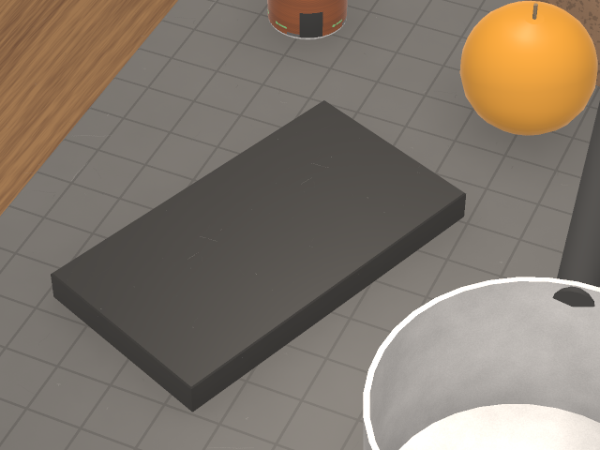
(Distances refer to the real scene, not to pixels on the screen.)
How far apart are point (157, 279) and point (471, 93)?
0.762 ft

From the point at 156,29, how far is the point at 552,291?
1.321ft

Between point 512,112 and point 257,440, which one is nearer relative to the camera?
point 257,440

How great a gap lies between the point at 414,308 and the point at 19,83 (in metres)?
1.466

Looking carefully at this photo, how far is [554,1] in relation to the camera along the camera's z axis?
3.703 feet

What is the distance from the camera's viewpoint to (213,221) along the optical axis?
1.031 metres

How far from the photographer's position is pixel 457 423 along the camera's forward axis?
0.945 meters

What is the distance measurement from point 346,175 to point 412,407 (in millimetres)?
187

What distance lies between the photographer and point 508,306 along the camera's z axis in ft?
2.967

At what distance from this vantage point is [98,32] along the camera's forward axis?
2468 mm

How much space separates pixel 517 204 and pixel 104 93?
274mm

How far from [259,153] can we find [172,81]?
11.0 centimetres

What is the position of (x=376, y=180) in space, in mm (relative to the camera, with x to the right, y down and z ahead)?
(45, -26, 1056)

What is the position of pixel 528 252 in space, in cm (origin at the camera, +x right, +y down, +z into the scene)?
(13.2, 1.6, 104.2)

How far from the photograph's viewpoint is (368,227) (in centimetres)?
102.8

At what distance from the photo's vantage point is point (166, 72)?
3.803 feet

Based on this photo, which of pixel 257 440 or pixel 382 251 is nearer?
pixel 257 440

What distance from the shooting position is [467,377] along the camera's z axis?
3.063 ft

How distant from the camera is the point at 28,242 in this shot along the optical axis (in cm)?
104.8

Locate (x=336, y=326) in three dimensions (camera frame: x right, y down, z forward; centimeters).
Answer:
(2.0, 5.7, 100.0)
